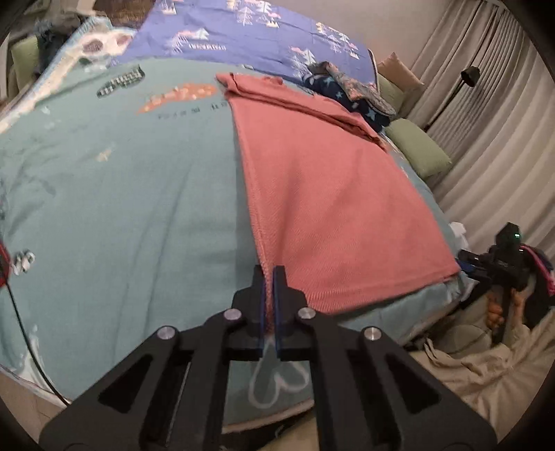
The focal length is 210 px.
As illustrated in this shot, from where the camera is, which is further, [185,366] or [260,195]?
[260,195]

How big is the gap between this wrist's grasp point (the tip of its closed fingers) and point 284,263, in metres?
0.014

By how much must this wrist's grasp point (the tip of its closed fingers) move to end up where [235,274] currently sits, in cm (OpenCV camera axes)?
(-2.2, 0.0, 0.6)

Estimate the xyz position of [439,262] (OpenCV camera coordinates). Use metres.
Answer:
(0.249, 0.059, 0.237)

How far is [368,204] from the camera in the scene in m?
0.228

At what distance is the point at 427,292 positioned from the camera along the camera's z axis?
0.638 ft

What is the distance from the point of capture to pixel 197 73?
402mm

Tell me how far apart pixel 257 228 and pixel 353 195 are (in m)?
0.136

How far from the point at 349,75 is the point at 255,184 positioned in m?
1.282

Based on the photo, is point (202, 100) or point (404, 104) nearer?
point (202, 100)

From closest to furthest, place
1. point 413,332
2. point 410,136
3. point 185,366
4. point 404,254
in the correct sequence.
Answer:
point 185,366
point 413,332
point 404,254
point 410,136

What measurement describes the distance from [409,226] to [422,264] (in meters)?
0.058

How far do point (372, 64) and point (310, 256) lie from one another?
5.315 feet

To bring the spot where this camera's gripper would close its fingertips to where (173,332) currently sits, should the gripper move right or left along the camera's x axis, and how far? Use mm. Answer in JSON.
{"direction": "left", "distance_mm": 34}

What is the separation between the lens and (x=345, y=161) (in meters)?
0.271

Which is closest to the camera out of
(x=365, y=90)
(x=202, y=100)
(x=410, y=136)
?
(x=202, y=100)

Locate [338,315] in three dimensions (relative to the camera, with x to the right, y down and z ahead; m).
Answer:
(0.049, 0.067, 0.138)

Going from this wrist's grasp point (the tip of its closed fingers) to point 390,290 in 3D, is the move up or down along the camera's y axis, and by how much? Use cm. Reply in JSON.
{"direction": "down", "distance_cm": 2.7}

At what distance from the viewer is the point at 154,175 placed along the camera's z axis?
17.9 centimetres

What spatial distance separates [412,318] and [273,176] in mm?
203

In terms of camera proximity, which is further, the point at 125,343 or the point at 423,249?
the point at 423,249

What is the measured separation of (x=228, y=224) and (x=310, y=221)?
0.066 m

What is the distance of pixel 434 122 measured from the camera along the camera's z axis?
110.4 centimetres

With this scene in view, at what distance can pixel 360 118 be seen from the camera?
470mm

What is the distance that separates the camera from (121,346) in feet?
0.292

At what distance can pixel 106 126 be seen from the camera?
25.9cm

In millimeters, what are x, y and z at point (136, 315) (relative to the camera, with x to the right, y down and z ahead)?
(-82, 57, 104)
